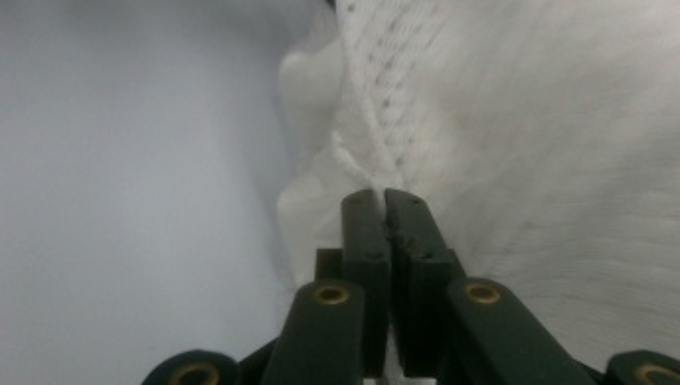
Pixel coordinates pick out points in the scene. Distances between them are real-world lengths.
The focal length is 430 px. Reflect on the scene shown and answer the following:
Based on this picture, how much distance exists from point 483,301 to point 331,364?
28mm

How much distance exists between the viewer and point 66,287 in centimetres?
17.9

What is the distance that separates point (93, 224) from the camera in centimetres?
19.0

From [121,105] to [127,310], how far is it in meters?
0.100

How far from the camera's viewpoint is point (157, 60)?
0.735ft

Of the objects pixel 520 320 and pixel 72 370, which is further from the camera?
pixel 72 370

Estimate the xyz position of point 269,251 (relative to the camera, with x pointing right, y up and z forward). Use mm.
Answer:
(-32, -27, 195)

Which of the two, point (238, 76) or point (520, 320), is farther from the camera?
point (238, 76)

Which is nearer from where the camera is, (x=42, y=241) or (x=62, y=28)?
(x=42, y=241)

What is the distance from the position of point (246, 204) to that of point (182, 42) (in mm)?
99

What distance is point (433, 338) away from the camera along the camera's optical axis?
0.258 feet

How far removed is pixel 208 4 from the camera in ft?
0.794

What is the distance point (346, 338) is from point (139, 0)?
24.5cm

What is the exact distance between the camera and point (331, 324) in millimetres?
63

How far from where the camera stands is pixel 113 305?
179mm

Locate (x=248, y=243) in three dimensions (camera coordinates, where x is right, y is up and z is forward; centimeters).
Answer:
(-4.2, -2.3, 19.5)

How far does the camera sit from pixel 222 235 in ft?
0.641

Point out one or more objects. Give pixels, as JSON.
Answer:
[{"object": "cloth", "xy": [562, 107]}]
